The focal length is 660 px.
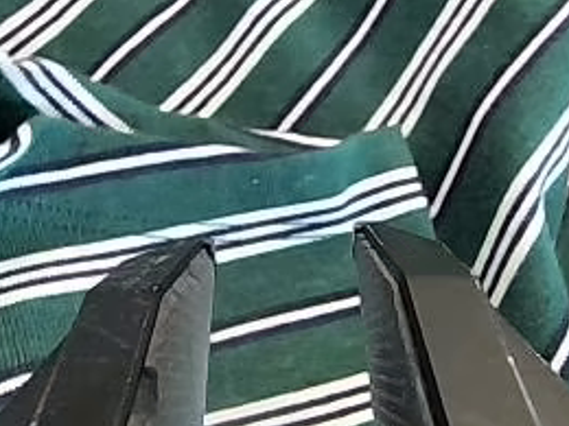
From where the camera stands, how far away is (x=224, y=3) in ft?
0.656

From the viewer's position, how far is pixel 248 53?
0.195m

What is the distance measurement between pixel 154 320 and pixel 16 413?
0.017 m

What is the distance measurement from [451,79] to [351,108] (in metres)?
0.029

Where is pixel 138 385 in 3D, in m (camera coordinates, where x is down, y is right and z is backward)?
(0.017, -0.014, -0.064)

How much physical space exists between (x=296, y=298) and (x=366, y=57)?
0.080 m

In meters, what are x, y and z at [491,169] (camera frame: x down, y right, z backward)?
(-0.011, 0.054, -0.179)

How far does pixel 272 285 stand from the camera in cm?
15.7

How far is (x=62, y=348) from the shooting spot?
6.7cm

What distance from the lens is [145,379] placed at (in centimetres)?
6.5

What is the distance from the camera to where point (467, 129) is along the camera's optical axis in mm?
185

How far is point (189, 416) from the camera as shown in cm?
7.9

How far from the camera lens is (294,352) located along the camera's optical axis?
157mm

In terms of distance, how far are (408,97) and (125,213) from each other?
0.089 m

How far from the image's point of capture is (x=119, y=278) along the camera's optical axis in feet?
0.255

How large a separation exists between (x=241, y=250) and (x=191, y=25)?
0.078m

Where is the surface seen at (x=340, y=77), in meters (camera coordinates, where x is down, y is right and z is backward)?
(-0.039, 0.016, -0.195)

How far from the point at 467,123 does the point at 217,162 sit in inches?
2.90
